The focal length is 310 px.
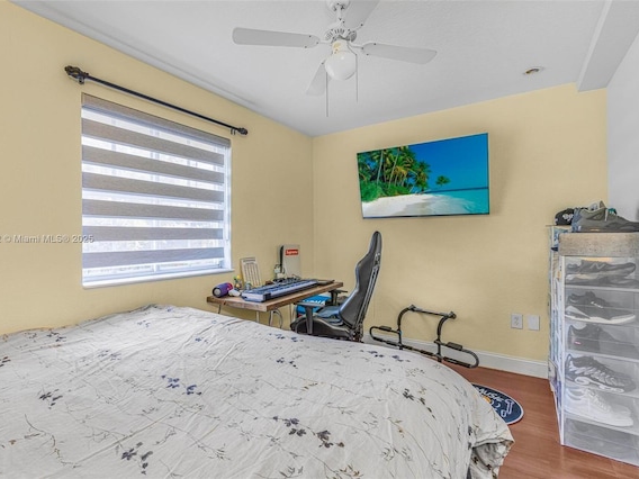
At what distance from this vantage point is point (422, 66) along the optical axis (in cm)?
230

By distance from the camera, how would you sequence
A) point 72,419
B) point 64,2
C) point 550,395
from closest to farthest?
point 72,419 < point 64,2 < point 550,395

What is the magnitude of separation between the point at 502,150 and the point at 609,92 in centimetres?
75

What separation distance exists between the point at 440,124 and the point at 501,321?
1.94m

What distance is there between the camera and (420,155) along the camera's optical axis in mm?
3023

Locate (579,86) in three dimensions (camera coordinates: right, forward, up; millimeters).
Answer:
(1994, 2454, 1178)

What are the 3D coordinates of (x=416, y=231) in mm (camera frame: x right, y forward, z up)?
(1004, 3256, 87)

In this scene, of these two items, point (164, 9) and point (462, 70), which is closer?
point (164, 9)

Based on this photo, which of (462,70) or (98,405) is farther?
(462,70)

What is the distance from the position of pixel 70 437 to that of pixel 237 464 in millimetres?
479

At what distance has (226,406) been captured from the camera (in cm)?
95

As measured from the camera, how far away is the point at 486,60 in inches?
87.6

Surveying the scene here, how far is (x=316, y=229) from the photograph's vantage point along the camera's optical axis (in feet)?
12.7

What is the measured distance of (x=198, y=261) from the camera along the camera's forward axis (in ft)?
8.48

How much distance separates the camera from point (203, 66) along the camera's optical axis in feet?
7.34

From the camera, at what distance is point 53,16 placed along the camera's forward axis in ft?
5.50

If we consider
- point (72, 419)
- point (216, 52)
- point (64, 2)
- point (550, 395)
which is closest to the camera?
point (72, 419)

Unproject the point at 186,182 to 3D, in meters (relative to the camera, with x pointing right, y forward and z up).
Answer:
(-1.08, 2.47, 0.46)

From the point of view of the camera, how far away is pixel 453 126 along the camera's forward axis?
3043 mm

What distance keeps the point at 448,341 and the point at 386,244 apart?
114 centimetres

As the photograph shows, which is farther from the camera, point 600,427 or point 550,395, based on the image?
point 550,395

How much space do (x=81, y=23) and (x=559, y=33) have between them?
2821 mm

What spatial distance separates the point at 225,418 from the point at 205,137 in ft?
7.38
